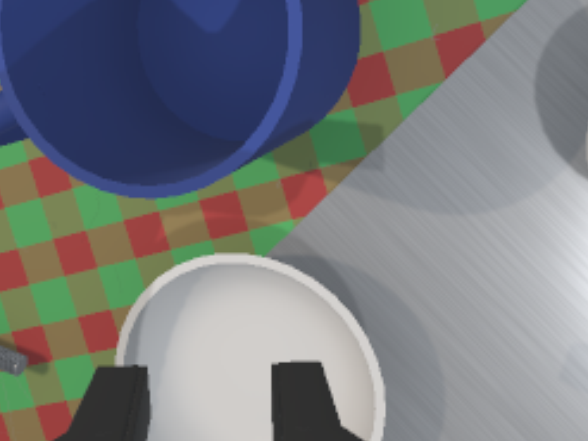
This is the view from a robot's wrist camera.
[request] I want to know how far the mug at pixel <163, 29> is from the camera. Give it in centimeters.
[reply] 23.8 centimeters
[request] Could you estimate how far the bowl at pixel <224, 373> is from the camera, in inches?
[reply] 10.3 inches
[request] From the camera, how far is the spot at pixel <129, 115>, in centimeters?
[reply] 21.9 centimeters
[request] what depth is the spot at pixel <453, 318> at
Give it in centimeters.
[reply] 24.2 centimeters
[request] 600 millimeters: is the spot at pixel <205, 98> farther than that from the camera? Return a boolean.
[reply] false
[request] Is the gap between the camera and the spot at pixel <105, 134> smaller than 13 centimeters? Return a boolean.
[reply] false
